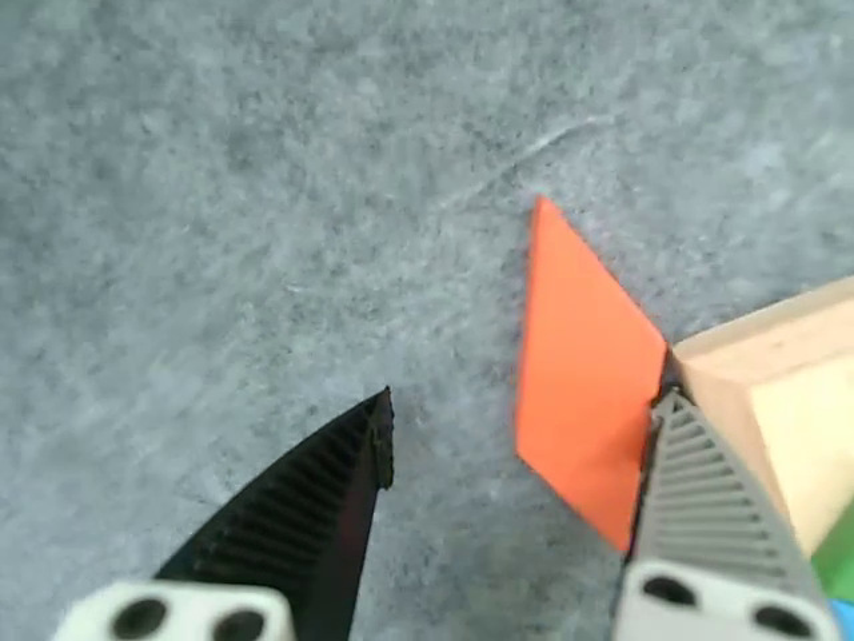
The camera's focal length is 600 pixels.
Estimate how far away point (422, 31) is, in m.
0.102
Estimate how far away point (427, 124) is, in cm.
10.7
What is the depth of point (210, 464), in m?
0.132
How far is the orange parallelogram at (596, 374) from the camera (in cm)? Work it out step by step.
Physical size ≈ 2.6 cm
Opposite edges: (518, 368), (661, 380)
Apparent size = √((661 - 518)² + (380 - 368)²) = 144 px
Depth = focal length × physical size / apparent size = 600 × 2.6 / 144 = 10.8 cm
